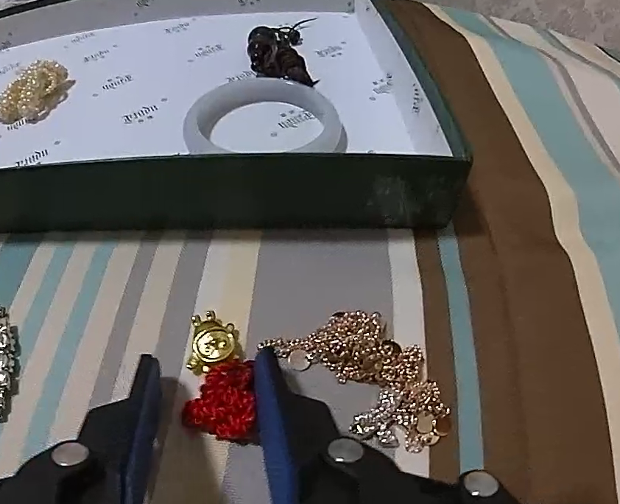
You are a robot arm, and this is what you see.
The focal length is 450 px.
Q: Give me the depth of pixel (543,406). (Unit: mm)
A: Pixel (543,406) sits about 124 mm away.
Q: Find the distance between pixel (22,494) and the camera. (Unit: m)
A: 0.05 m, roughly.
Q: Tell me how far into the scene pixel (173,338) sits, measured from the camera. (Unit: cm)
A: Maybe 13 cm.
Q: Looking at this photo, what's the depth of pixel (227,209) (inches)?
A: 6 in or so.
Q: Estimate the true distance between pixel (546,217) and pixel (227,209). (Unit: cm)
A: Around 13 cm.
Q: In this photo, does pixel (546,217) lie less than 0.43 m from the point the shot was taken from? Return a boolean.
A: true
